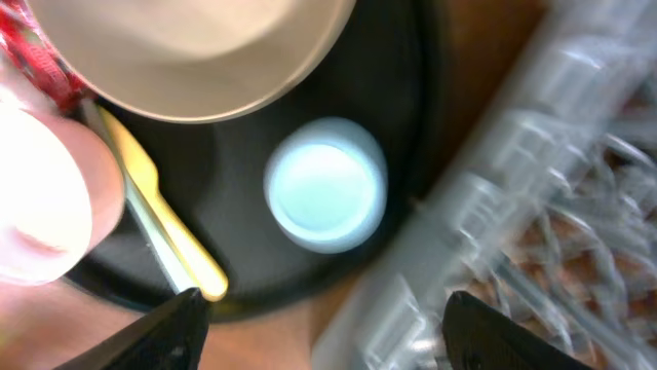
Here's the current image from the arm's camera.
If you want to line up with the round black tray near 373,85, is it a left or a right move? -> right
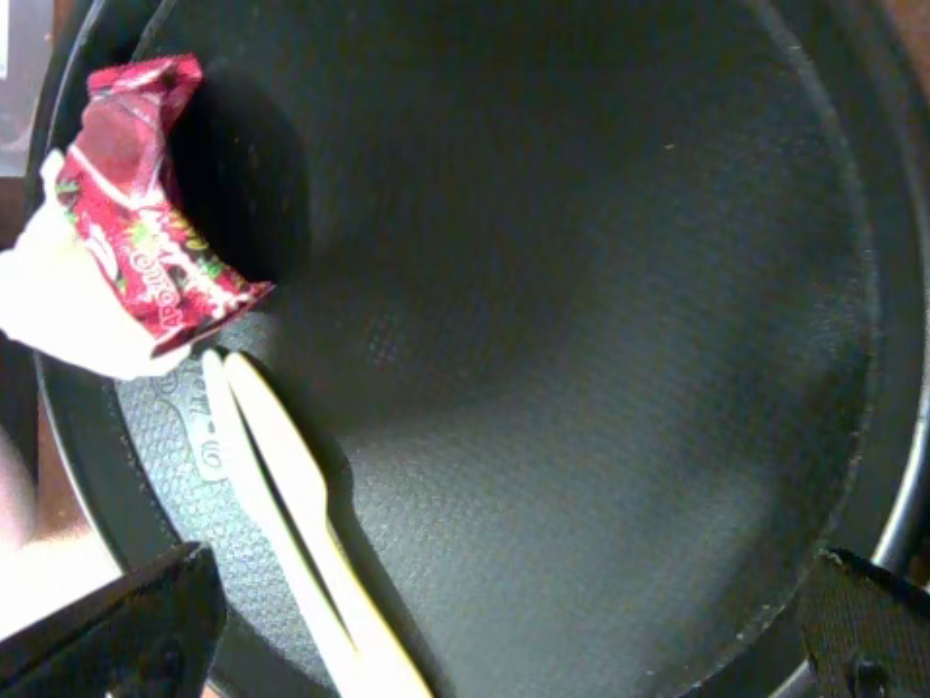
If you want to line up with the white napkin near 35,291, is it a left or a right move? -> left
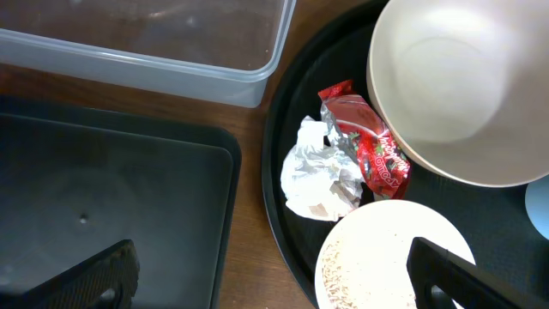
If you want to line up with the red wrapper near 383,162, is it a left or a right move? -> right
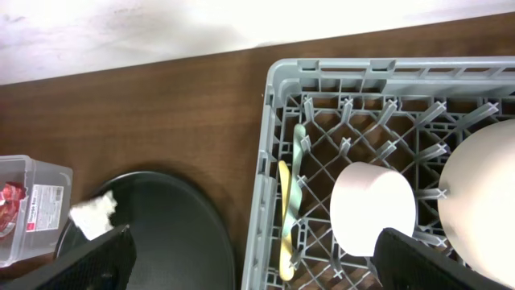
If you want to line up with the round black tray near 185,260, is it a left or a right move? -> left
